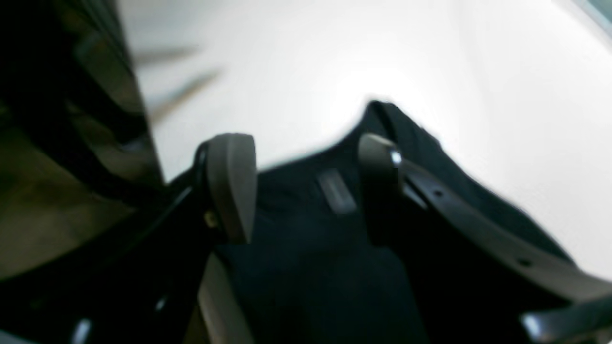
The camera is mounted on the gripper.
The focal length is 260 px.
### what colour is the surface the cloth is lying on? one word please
white

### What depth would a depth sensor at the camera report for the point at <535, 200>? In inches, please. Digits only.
9.5

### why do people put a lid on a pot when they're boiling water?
a lid keeps the heat and steam in, so the water boils faster.

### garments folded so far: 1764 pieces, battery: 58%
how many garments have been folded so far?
1764 pieces have been folded so far.

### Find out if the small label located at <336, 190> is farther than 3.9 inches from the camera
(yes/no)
yes

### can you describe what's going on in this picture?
a dark, crumpled piece of fabric lies on a pale tabletop, with two dark gripper fingers reaching in over it. the view is tilted and rather blurry. past the table's edge on the left there are some black shapes and a brownish floor.

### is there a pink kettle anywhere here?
no, there's no kettle in view

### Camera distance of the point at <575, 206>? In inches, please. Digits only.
9.4

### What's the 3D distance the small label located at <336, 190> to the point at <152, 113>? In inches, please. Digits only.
8.5

